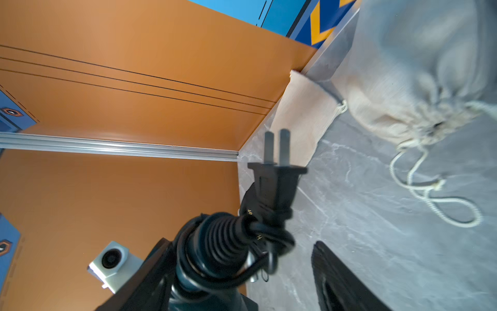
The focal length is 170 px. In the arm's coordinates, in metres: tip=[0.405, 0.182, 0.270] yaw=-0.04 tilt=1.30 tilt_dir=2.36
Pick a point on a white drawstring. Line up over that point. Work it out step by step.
White drawstring: at (435, 186)
Where the gripper would land: (472, 228)
Offset right in the image ≈ -0.018 m
Offset up in the image ≈ 0.042 m
Image right, in the arm's axes = (cos(yaw), sin(yaw)) = (cos(-0.04), sin(-0.04)) = (0.999, -0.040)
Image up, in the arm's axes = (-sin(yaw), cos(yaw)) = (0.040, 0.999)
Move = offset right · image right + offset up · image up = -0.018 · (0.999, -0.040) + 0.042 · (0.040, 0.999) = (-0.016, 0.043) m
New position = tip + move = (0.405, 0.182) + (-0.016, 0.043) = (0.389, 0.225) m
Distance to move = √((-0.016)² + 0.043²) = 0.046 m
Already lined up (within 0.02 m)? 0.046 ≥ 0.02, so no
